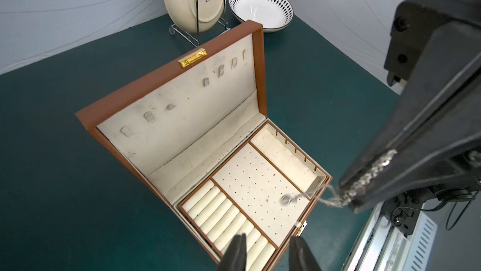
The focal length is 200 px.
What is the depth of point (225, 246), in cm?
28.2
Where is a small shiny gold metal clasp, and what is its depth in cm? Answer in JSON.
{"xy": [186, 61], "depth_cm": 20.9}
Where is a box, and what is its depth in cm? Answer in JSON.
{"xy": [186, 127], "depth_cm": 27.3}
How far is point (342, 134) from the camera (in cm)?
49.2
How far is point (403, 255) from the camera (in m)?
0.384
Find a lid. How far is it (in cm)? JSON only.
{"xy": [166, 121], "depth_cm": 24.2}
